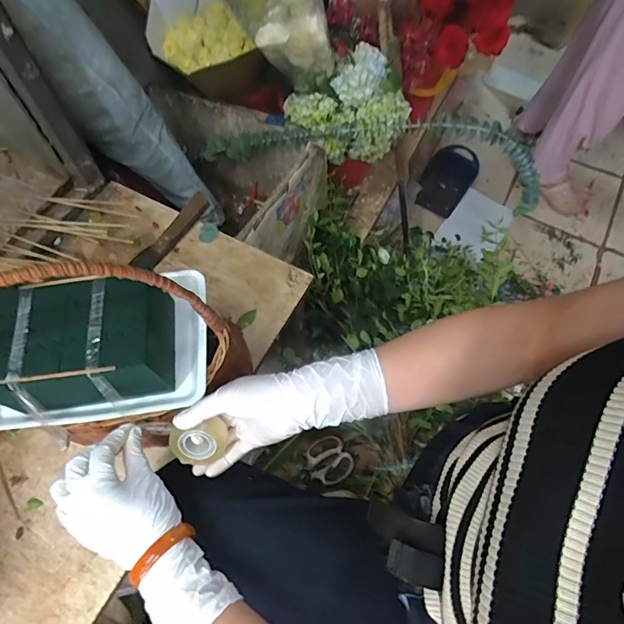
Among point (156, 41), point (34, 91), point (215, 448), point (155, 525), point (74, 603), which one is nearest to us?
point (155, 525)

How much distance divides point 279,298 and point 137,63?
0.853 m

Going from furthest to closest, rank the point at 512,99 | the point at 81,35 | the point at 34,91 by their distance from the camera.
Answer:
1. the point at 512,99
2. the point at 81,35
3. the point at 34,91

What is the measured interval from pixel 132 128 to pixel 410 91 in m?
0.734

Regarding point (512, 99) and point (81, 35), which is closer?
point (81, 35)

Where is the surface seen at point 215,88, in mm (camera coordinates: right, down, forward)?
(-241, -557, 1072)

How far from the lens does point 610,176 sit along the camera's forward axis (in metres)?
1.860

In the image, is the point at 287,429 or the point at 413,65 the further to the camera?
the point at 413,65

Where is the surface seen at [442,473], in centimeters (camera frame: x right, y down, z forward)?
(12.4, 15.3, 40.8)

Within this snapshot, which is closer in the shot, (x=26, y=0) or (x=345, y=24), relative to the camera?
(x=26, y=0)

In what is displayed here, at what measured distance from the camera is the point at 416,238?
143.7cm

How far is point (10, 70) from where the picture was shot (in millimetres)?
577

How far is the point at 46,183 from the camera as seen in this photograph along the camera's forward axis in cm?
75.5

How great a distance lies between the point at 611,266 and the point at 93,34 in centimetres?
176.7

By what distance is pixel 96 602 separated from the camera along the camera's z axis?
49.0 centimetres

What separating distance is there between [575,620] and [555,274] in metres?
1.658

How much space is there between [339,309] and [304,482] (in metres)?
0.382

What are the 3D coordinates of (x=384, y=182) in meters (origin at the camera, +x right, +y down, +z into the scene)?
(0.222, -0.397, 1.314)

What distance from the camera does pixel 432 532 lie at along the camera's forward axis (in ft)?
1.061

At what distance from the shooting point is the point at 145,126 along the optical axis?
88.0 centimetres

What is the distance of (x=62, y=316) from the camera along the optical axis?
41.1cm

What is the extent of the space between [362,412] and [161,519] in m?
0.200

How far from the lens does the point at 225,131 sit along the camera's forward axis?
1.104 meters
